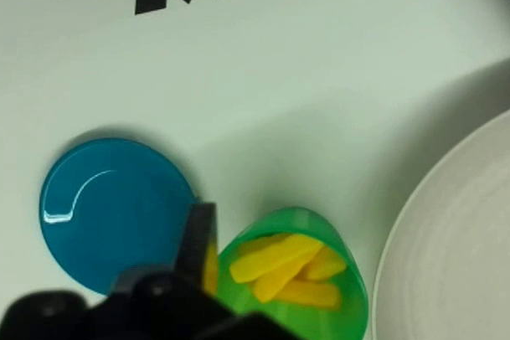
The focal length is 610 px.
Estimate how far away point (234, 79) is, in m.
0.345
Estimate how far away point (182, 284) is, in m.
0.117
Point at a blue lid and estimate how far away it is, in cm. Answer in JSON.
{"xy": [118, 198], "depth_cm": 36.1}
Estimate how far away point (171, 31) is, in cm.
34.5
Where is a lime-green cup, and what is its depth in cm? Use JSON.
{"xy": [330, 328], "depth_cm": 29.0}
